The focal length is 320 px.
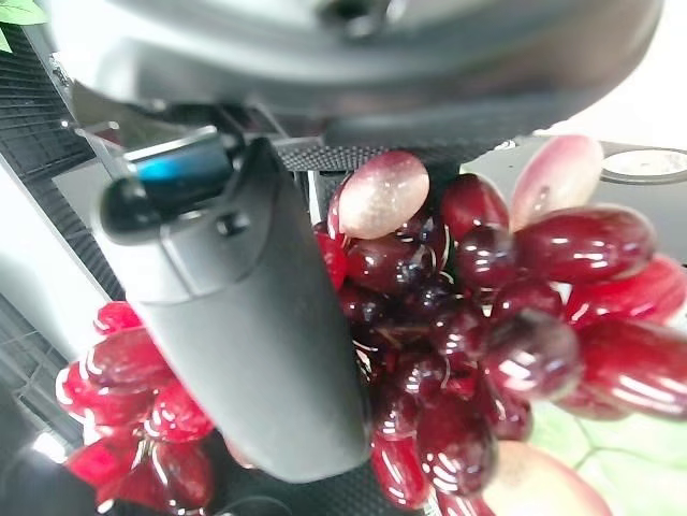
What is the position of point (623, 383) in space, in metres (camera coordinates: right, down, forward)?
(0.067, 0.028, 0.078)

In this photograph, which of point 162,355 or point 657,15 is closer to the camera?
point 657,15

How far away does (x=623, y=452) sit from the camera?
5.14 inches

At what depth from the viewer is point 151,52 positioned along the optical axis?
42mm

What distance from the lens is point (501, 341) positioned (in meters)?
0.084

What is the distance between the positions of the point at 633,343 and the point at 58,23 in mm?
125

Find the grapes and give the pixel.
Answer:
[483, 324]

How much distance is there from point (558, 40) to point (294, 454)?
88 millimetres

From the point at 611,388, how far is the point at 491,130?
0.233 ft

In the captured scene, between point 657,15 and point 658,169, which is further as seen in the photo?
point 658,169

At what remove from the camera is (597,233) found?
81 mm

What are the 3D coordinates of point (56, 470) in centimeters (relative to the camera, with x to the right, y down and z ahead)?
(-8.4, 6.0, 9.4)

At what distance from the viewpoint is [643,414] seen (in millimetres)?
78

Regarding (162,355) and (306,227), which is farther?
(162,355)

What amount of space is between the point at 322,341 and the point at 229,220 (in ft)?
0.101

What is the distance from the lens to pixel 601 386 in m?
0.083

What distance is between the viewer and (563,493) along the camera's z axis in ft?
0.295

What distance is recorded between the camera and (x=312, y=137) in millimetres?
64
